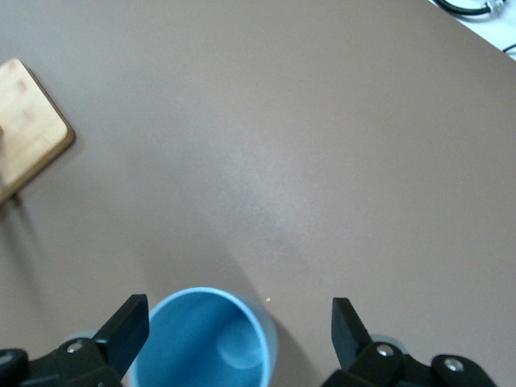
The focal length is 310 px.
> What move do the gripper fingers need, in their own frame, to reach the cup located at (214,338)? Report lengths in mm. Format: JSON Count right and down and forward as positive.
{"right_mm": -29, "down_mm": 64, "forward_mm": 90}
